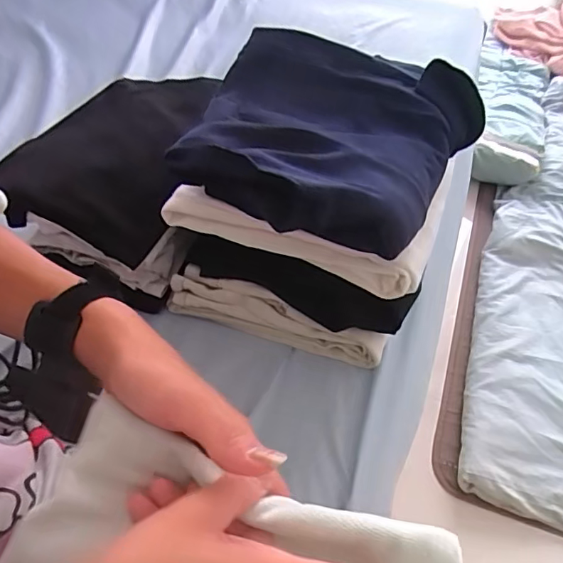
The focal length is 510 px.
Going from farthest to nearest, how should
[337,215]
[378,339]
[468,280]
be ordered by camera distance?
[468,280] > [378,339] > [337,215]

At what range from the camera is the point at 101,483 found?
0.960ft

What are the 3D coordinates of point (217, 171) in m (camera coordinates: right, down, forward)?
(-0.052, -0.089, 0.419)

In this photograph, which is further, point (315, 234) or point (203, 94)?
point (203, 94)

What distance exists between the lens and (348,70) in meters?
0.51

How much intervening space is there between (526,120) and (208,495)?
1.49m

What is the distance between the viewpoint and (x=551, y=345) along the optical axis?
1065mm

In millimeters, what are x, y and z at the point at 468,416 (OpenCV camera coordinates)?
(360, 260, 980)

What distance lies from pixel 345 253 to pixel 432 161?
0.373 ft

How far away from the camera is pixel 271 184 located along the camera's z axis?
390 mm

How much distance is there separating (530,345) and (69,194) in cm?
93.7

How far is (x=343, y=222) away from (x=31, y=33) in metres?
0.87

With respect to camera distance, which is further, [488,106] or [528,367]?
[488,106]

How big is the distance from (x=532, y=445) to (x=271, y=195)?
81.0 cm

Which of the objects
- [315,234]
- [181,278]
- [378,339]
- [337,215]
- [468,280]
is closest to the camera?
[337,215]

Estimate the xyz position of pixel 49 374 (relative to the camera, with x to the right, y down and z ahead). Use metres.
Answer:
(-0.152, 0.061, 0.342)

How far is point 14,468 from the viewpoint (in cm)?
39.0

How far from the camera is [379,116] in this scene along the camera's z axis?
500 millimetres

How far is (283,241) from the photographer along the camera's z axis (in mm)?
474

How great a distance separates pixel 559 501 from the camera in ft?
2.95

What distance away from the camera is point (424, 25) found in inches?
40.87

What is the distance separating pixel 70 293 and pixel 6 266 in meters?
0.06

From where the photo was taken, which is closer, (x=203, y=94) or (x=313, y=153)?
(x=313, y=153)
